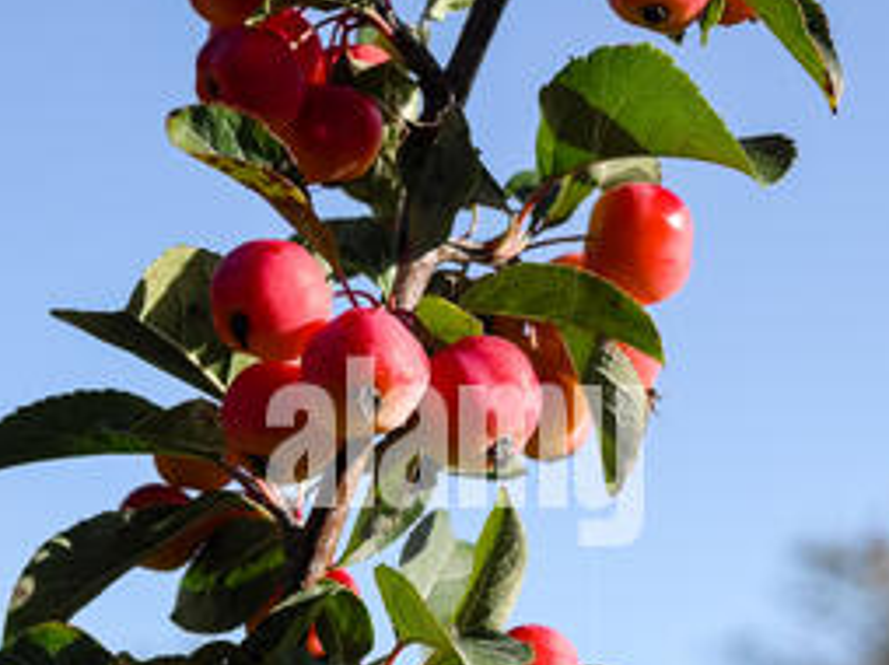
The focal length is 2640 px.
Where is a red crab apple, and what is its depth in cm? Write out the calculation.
Location: (481, 400)
Endpoints: (467, 470), (495, 334)
Apparent size = sqrt((495 - 467)^2 + (470 - 334)^2) = 139 px
Actual size ≈ 2.9 cm
Depth = focal length * actual size / apparent size = 2640 * 2.9 / 139 = 55.1 cm
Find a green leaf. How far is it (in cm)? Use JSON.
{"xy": [96, 432], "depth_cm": 57.9}
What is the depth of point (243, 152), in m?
0.55
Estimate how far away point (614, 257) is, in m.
0.58
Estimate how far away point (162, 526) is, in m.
0.57
